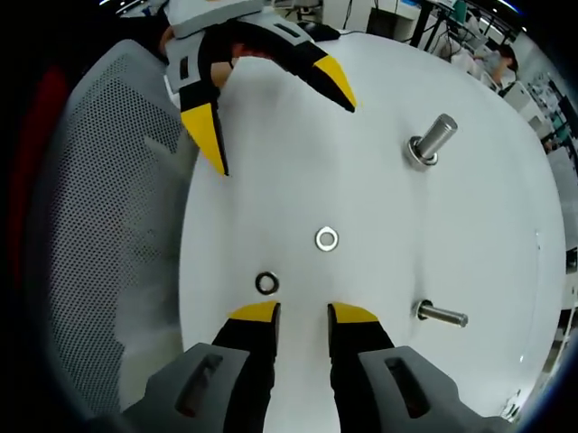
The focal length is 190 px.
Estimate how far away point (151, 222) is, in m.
0.176
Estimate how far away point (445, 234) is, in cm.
14.7
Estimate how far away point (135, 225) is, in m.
0.155
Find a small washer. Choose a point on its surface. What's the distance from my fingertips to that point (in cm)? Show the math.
Where the fingertips would meet: pixel (301, 307), depth ≈ 12.5 cm
Small washer: pixel (326, 230), depth ≈ 15.2 cm
Forward = object depth - fingertip depth = 15.2 - 12.5 = 2.7 cm
Right of the fingertips ≈ 2.0 cm
Down from the fingertips ≈ -5.4 cm
Total distance = sqrt(forward^2 + right^2 + down^2) = sqrt(2.7^2 + 2.0^2 + (-5.4)^2) = 6.4 cm
